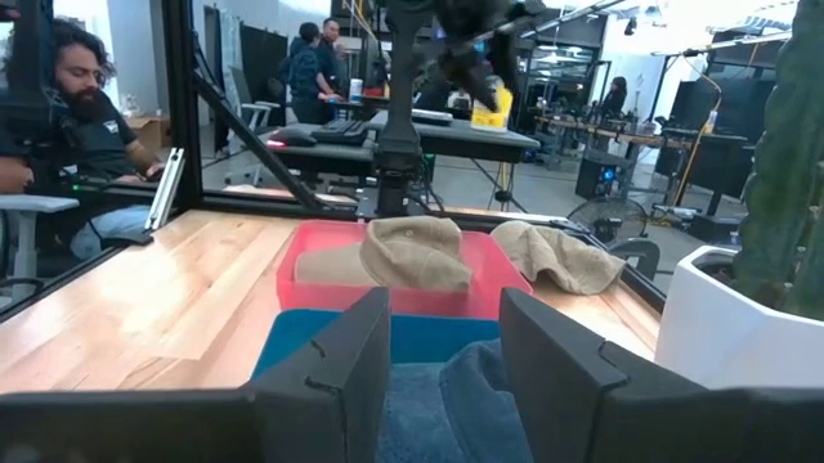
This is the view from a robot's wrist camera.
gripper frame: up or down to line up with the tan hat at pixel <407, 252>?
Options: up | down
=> down
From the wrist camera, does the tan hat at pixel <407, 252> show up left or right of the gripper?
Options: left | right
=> left
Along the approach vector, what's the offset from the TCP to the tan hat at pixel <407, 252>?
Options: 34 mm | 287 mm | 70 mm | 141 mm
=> 287 mm
